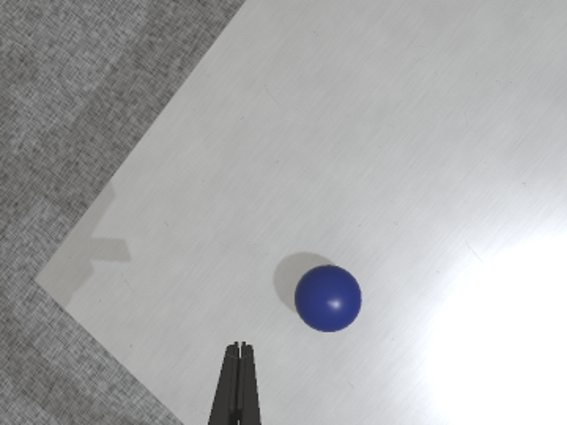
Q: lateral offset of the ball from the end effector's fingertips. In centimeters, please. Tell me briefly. From here, 5.2 centimeters to the right.
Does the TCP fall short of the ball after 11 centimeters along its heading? Yes
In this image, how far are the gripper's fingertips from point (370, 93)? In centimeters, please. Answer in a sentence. It measures 33.0 centimeters.
